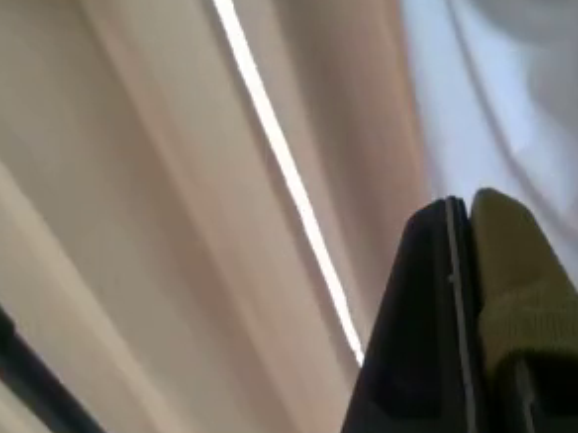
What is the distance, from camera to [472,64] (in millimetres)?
400

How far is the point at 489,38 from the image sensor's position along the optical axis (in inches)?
14.67

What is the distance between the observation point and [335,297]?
0.69m

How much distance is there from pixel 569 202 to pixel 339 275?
0.34m

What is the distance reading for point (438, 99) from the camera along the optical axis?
1.499ft

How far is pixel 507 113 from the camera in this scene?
38.1 cm

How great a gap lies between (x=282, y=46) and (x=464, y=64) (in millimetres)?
153

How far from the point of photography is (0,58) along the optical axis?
1.725ft

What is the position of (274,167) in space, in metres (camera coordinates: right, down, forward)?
(-0.010, -0.043, 0.591)

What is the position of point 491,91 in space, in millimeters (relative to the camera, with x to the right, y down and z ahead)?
(124, -77, 388)

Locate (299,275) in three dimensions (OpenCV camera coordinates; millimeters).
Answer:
(14, 62, 684)

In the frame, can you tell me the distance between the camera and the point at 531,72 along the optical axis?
13.67 inches

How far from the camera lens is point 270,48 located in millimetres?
514

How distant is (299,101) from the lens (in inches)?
21.21
